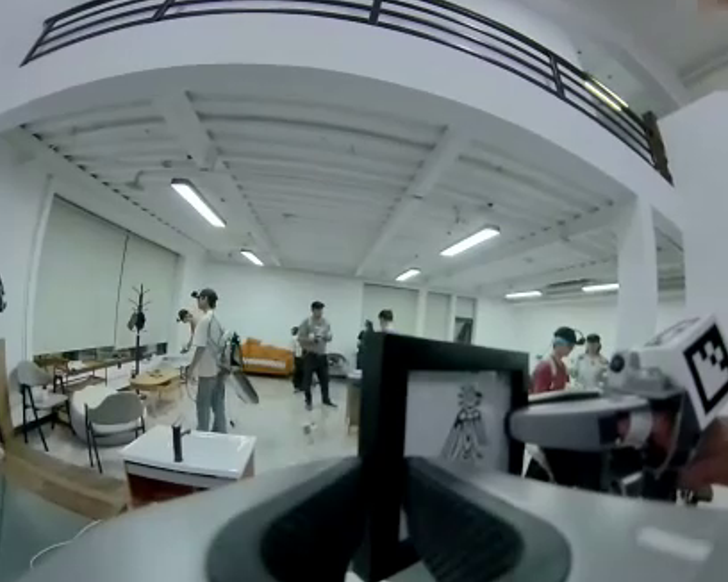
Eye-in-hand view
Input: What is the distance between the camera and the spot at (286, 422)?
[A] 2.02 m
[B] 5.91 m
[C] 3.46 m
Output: C
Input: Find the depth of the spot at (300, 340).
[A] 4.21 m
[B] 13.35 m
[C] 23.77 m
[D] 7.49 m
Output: A
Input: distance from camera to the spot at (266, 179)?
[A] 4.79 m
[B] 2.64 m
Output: B
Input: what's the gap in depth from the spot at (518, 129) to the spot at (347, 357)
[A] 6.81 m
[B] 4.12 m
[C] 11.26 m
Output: B
